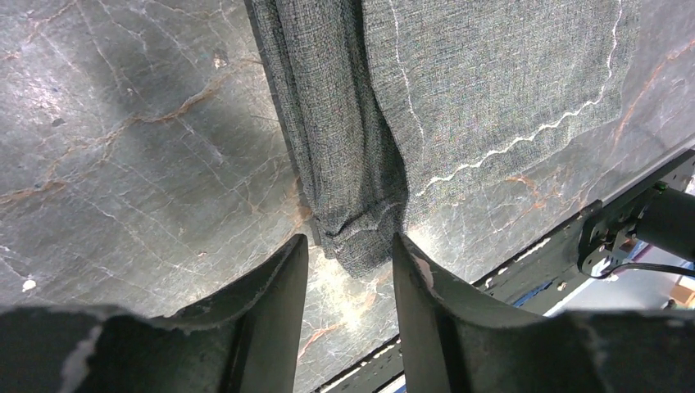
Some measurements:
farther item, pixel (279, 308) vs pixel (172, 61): pixel (172, 61)
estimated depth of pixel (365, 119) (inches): 6
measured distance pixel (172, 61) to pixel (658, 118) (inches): 16
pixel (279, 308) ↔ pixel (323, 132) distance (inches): 3
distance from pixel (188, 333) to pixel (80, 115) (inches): 4
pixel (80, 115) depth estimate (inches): 5
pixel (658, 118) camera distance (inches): 13
